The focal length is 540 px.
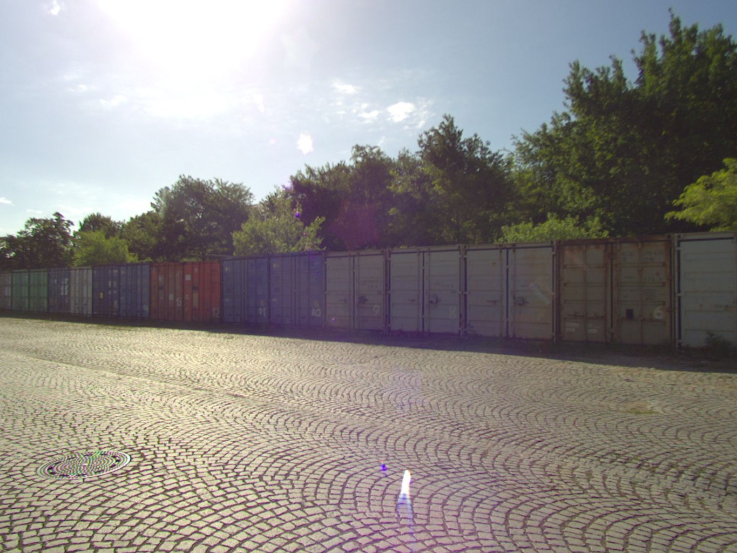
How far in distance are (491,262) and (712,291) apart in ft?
15.8

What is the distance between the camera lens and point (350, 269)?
678 inches

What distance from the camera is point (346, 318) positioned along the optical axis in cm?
1727

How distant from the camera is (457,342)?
14.5 meters

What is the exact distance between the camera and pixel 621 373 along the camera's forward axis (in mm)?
9760

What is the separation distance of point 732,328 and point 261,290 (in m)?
13.7

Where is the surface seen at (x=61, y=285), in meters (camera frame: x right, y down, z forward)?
(-16.74, 0.46, 27.94)

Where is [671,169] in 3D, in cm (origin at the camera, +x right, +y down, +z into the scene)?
(1658, -572, 3145)

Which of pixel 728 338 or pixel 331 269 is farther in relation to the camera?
pixel 331 269

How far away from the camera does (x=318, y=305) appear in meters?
17.8

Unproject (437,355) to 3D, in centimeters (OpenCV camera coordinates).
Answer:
(147, 168, 1190)

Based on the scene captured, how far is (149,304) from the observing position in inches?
914

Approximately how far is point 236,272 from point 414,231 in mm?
20075

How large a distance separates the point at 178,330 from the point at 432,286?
9.33 m

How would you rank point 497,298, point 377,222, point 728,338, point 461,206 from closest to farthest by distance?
point 728,338
point 497,298
point 461,206
point 377,222

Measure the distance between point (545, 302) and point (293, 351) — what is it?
20.9 feet

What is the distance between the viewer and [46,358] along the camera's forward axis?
1162 centimetres

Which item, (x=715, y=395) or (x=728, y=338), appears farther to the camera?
(x=728, y=338)

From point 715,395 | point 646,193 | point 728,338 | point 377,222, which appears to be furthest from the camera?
point 377,222

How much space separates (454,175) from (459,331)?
20661mm

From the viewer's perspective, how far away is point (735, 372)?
9.66m

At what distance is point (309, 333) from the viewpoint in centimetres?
1741

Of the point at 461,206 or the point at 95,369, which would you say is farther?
the point at 461,206
